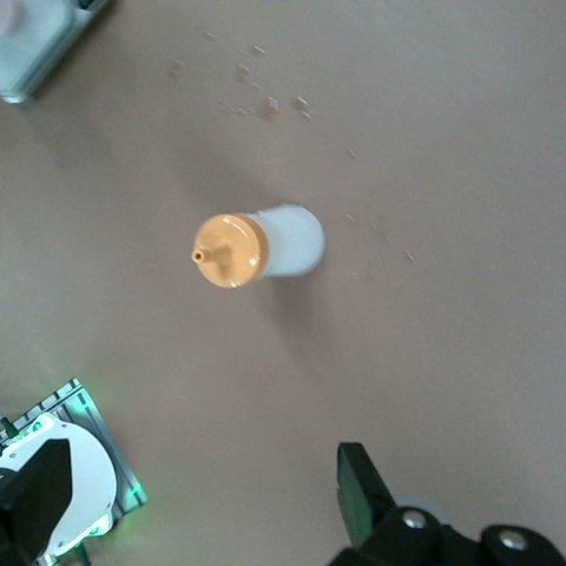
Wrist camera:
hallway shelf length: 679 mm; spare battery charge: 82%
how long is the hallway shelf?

the hallway shelf is 679 mm long.

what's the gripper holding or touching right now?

it doesn't seem to be holding or touching anything.

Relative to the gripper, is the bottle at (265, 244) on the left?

no

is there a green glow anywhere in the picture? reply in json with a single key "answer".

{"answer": "yes"}

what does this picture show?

it's a view looking down at a plain greyish-brown surface with a small white bottle with an orange-yellow top, a few clear droplets, and bits of robot hardware along the bottom edge.

